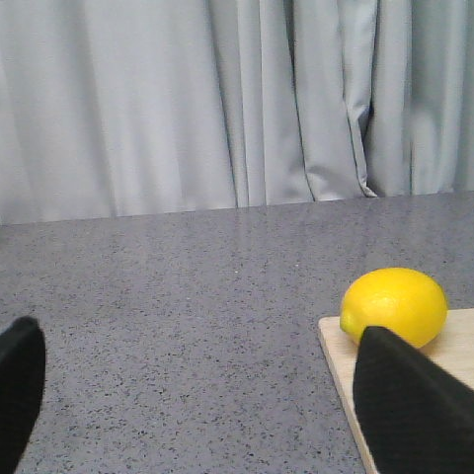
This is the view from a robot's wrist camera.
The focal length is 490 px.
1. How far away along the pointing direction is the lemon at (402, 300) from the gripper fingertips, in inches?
Roughly 8.6 inches.
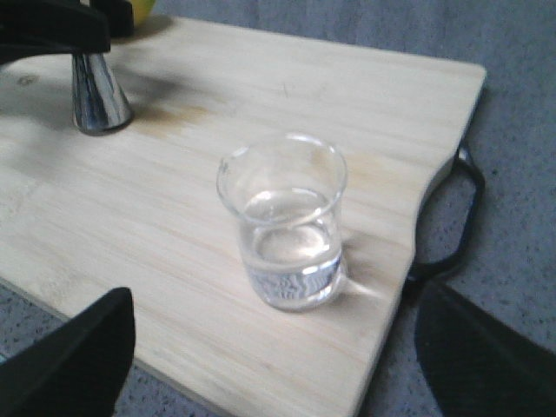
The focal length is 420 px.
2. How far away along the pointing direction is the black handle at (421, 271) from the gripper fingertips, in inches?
Roughly 2.9 inches.
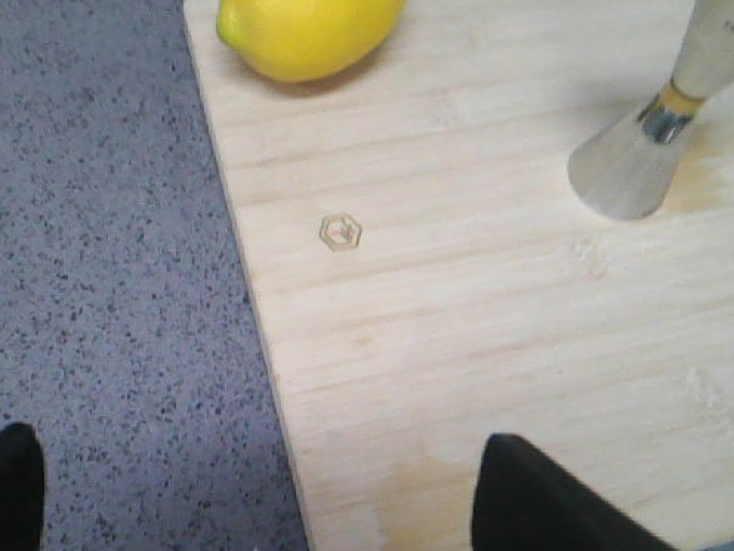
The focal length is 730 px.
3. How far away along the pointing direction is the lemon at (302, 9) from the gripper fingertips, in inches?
Roughly 7.8 inches.
